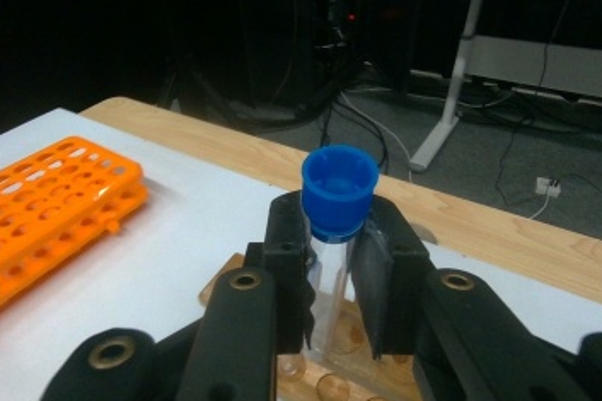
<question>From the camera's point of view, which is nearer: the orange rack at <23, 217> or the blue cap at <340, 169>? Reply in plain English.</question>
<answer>The blue cap is the nearer one.</answer>
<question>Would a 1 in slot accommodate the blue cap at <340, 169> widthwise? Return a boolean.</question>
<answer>True</answer>
